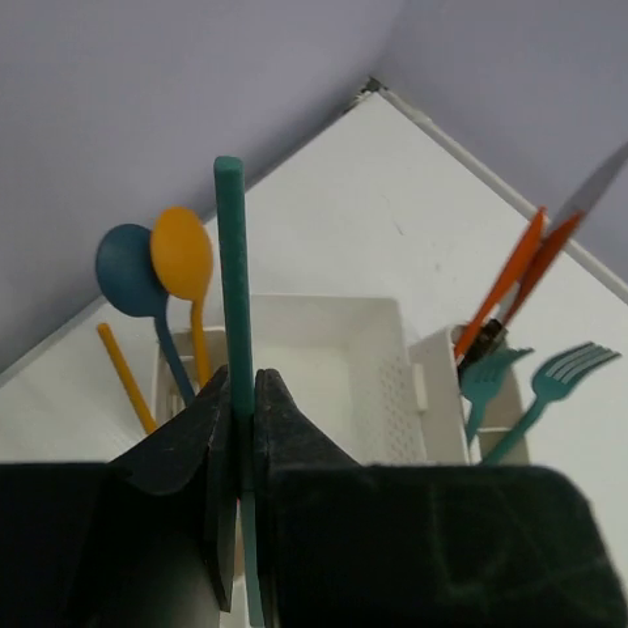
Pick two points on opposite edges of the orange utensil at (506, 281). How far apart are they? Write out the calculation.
Real size ≈ 9.1 cm
Edge pixels: (461, 355), (544, 220)
Apparent size = √((544 − 461)² + (355 − 220)²) = 158 px
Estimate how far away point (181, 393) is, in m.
0.289
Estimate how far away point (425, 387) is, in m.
0.315
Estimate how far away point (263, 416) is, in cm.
10.2
